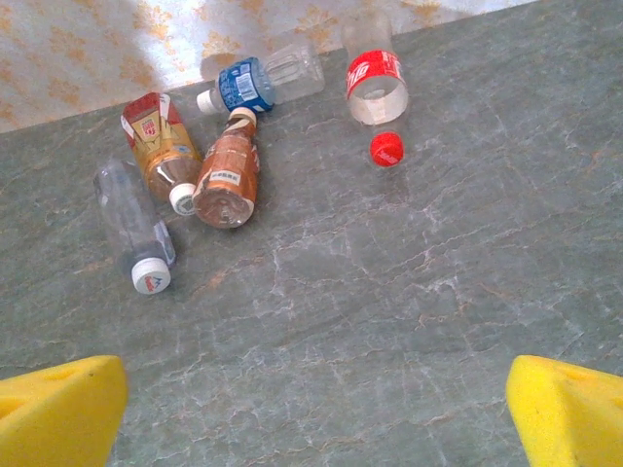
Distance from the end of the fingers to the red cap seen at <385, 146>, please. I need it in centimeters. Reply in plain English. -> The red cap seen at <385, 146> is located 28.0 centimeters from the end effector's fingertips.
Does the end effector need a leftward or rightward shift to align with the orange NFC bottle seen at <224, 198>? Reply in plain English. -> Horizontally, the orange NFC bottle seen at <224, 198> is offset from the gripper to the left.
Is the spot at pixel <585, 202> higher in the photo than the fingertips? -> Yes.
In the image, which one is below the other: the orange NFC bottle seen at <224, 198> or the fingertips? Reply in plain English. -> The fingertips appear below the orange NFC bottle seen at <224, 198> in the image.
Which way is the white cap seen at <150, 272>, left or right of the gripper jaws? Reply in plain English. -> In the photo, the white cap seen at <150, 272> is found to the left of the gripper.
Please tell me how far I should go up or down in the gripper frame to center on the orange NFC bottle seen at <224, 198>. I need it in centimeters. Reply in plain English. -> In the gripper's frame, the vertical correction needed to align with the orange NFC bottle seen at <224, 198> is 5.5 centimeters down.
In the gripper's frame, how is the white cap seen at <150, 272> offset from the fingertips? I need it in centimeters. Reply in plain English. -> The hand-frame displacement from the fingertips to the white cap seen at <150, 272> is 14.9 centimeters left, 11.1 centimeters down and 22.1 centimeters forward.
